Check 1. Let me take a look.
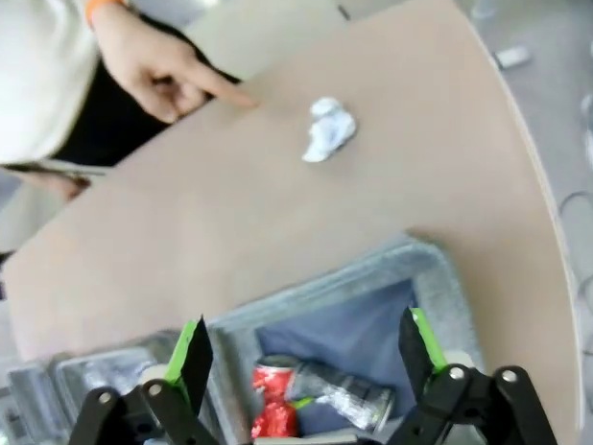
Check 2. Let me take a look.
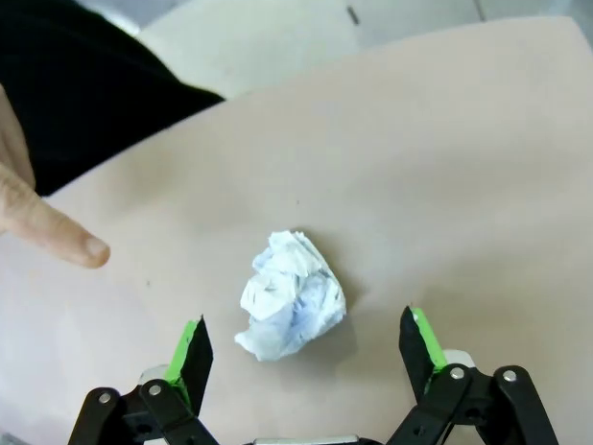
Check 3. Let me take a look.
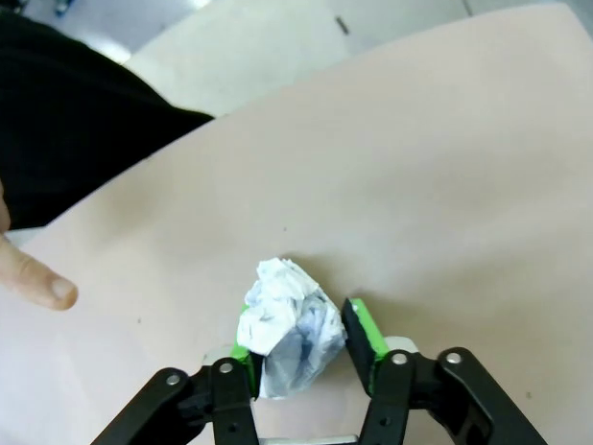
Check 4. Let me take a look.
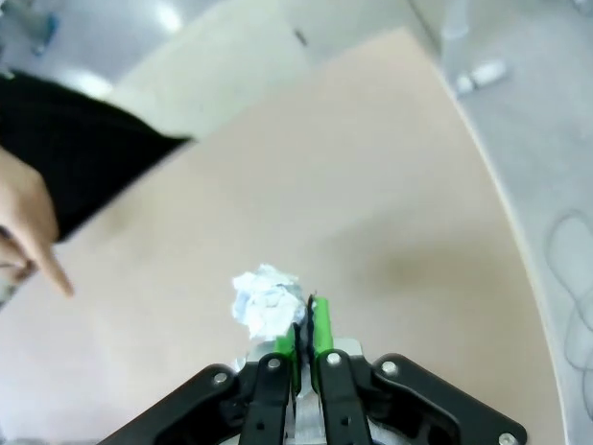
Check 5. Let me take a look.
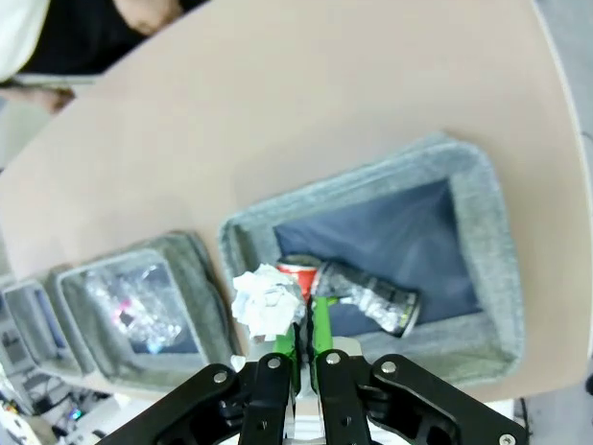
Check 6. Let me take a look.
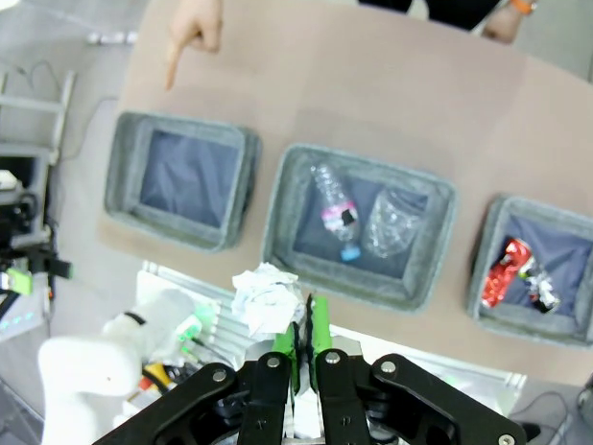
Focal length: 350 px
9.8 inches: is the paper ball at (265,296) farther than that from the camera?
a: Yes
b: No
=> b
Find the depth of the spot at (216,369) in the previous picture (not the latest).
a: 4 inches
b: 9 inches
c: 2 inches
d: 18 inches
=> a
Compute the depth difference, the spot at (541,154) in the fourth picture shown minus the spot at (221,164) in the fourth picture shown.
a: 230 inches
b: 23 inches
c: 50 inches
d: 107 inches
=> b
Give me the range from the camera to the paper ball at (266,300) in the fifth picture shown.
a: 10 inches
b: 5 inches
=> b
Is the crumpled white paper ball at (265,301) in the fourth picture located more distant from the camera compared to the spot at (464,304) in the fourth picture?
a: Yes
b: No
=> b
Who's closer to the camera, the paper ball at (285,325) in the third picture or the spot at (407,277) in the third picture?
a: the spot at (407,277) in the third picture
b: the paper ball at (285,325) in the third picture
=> b
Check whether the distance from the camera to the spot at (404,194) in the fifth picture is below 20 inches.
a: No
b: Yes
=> b
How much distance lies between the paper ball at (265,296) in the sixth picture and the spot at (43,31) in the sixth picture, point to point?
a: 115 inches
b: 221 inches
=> a
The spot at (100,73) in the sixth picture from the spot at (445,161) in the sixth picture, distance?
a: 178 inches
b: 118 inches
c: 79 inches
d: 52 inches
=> c
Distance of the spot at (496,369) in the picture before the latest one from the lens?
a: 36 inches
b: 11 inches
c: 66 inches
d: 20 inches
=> b
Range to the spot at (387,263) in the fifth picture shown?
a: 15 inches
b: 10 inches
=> a
